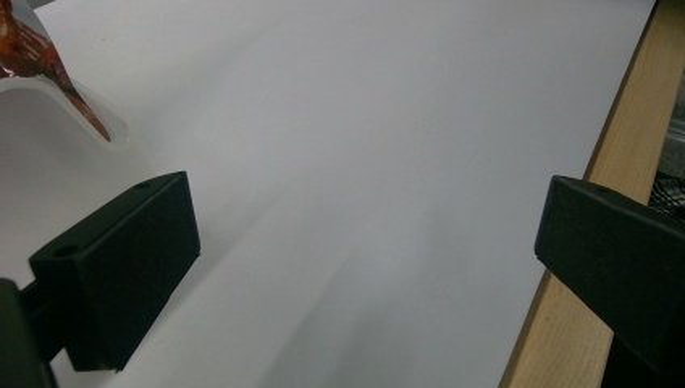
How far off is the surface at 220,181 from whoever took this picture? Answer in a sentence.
The surface at 220,181 is at a depth of 19.2 cm.

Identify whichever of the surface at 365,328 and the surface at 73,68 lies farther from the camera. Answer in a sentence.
Checking the surface at 365,328 against the surface at 73,68, the farther from the camera turns out to be the surface at 73,68.

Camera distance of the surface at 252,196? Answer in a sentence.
The distance between the lens and the surface at 252,196 is 18.4 cm.

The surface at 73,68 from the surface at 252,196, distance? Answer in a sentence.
The 3D distance between the surface at 73,68 and the surface at 252,196 comes to 21.8 cm.

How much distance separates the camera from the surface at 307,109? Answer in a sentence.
From where the picture was taken, the surface at 307,109 is about 22.7 cm away.

